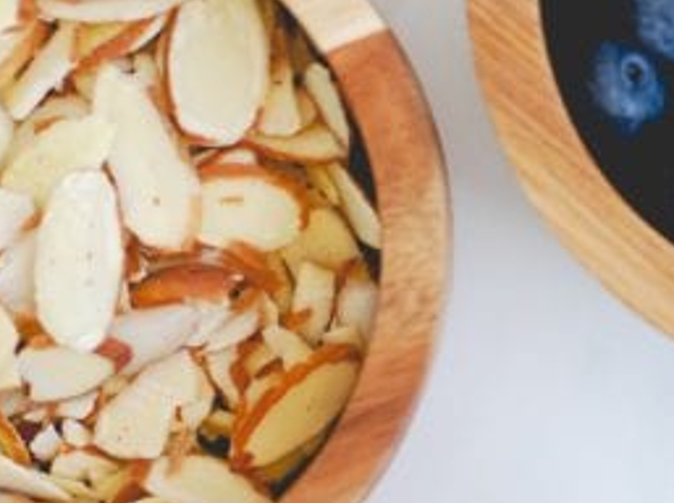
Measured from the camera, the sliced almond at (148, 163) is 0.419 m away.
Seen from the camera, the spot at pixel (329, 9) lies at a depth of 0.407 m.
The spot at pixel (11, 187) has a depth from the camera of 0.420 m.
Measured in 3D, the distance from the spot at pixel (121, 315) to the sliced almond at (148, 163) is 0.019 m.
